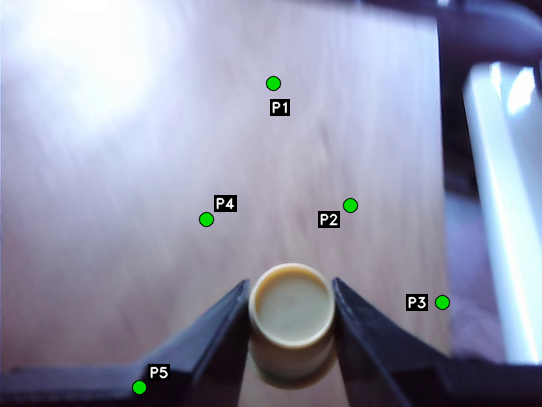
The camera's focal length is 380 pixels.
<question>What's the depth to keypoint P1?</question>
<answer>38.6 centimeters</answer>
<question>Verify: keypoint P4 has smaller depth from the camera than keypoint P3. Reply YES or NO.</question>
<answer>NO</answer>
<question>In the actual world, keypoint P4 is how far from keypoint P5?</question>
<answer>25.1 centimeters</answer>
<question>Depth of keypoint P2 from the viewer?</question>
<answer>31.9 centimeters</answer>
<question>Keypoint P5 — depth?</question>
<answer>5.5 centimeters</answer>
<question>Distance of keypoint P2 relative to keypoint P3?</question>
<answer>10.1 centimeters</answer>
